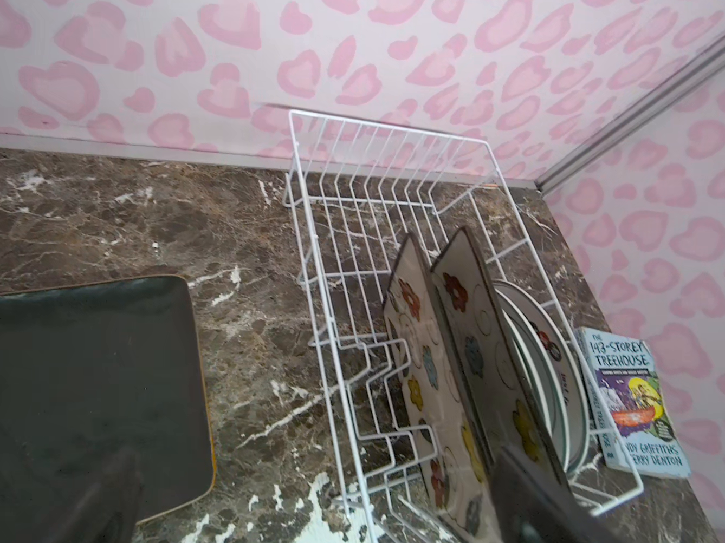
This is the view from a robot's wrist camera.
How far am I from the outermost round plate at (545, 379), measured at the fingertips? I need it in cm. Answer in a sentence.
It's 29.9 centimeters.
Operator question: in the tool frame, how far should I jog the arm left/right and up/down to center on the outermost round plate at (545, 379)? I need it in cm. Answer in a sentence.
Shift 20.2 centimeters right and 13.9 centimeters down.
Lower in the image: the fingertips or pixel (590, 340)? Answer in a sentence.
The fingertips are lower in the image.
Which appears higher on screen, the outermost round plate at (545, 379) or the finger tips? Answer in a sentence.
In the frame, the outermost round plate at (545, 379) appears higher than the finger tips.
